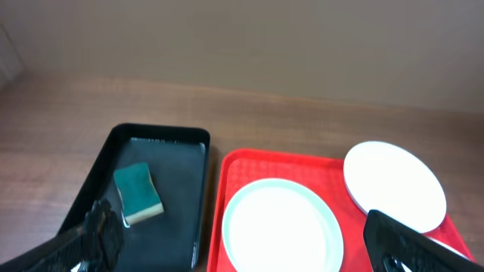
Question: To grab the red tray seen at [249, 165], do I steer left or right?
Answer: Right

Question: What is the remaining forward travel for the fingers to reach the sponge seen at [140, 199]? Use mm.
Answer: 220 millimeters

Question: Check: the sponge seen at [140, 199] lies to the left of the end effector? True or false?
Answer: True

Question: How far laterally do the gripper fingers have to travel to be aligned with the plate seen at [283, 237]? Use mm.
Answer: 63 millimeters right

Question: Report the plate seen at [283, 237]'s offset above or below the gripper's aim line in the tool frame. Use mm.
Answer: 238 millimeters down

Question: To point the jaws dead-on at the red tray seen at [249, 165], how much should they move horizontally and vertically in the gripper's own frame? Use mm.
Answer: 13 millimeters right / 187 millimeters down

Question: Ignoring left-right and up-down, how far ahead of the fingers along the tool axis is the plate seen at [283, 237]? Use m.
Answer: 0.203 meters

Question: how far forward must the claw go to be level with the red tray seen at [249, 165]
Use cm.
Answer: 33.4 centimeters

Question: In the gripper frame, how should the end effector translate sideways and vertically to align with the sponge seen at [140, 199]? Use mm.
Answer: 156 millimeters left / 176 millimeters down

